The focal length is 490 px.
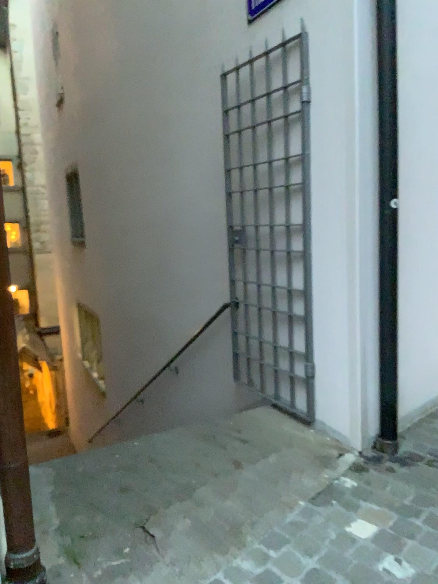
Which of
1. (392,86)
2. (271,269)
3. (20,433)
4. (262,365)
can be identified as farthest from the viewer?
(262,365)

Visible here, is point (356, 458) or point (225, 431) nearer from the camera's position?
point (356, 458)

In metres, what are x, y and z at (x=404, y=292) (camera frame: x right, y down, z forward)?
(0.97, 0.03, 2.57)

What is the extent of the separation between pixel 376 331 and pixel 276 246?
3.00ft

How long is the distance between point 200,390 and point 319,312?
6.91ft

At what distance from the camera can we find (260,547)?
1821mm

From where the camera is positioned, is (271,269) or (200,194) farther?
(200,194)

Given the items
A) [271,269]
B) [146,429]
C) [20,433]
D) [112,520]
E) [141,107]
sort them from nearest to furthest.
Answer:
1. [20,433]
2. [112,520]
3. [271,269]
4. [146,429]
5. [141,107]

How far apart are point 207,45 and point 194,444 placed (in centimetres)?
286

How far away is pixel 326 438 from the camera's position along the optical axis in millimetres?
2670

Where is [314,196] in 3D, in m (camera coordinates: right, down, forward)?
(0.52, -0.48, 2.62)

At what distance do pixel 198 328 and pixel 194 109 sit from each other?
187 centimetres

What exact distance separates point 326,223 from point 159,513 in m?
1.59

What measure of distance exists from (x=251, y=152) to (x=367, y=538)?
2.28 m

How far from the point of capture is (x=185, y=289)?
4617 millimetres

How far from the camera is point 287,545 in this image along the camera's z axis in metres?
1.82

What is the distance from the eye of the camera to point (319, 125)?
8.24ft

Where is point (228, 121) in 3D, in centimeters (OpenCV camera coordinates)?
(7, -115, 341)

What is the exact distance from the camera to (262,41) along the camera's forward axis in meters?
2.94

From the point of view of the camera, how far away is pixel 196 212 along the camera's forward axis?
164 inches

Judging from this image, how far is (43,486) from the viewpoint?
227 centimetres

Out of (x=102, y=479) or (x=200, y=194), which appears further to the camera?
(x=200, y=194)

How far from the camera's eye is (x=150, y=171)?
16.2ft
